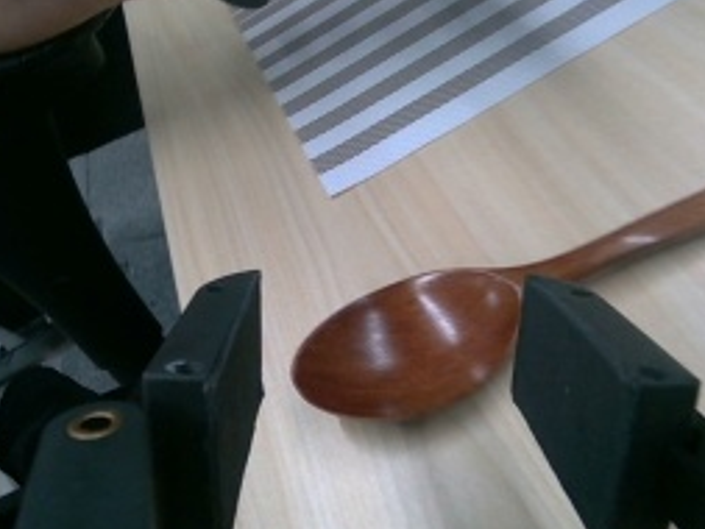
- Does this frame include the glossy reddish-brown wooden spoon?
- Yes
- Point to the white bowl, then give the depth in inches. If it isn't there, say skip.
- skip
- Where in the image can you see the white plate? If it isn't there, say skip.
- skip
